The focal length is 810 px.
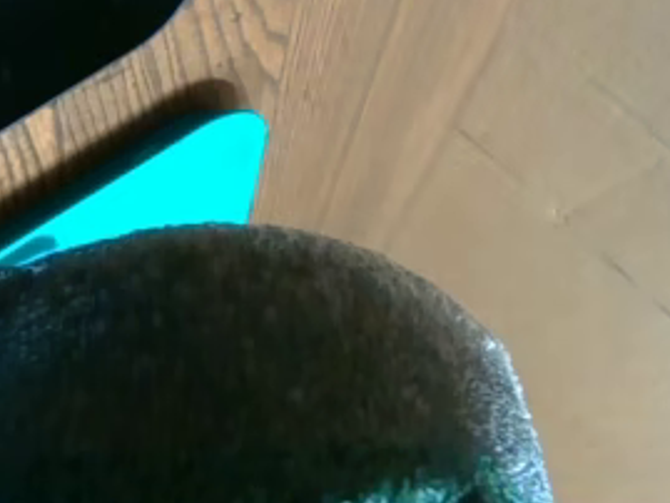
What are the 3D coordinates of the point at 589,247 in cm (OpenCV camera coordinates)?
(21.6, -0.3, 71.9)

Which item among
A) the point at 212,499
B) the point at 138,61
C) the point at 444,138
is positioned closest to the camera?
the point at 212,499

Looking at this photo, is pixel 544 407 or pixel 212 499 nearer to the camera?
pixel 212 499

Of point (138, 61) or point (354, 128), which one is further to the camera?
point (354, 128)

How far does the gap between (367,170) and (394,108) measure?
89 mm

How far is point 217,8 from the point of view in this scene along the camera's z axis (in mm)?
312

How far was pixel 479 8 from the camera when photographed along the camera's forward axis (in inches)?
21.68

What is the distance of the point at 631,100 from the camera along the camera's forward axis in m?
0.589

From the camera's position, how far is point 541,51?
2.020ft

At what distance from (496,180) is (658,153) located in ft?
0.553

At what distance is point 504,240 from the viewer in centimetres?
79.8

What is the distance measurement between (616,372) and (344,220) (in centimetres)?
30.7

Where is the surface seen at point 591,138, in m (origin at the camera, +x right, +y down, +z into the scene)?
(0.193, -0.086, 0.638)

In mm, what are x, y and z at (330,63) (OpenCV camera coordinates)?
(-4, -100, 435)

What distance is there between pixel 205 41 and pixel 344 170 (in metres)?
0.293

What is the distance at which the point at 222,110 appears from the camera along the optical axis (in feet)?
1.254

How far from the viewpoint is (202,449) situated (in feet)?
0.220

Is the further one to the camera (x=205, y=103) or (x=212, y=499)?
(x=205, y=103)

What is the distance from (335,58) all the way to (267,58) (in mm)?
67

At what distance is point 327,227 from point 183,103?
0.363 meters

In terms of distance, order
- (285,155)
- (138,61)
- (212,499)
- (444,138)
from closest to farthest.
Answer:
(212,499) → (138,61) → (285,155) → (444,138)

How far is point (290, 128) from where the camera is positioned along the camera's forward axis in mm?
462

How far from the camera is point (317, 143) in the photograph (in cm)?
52.1
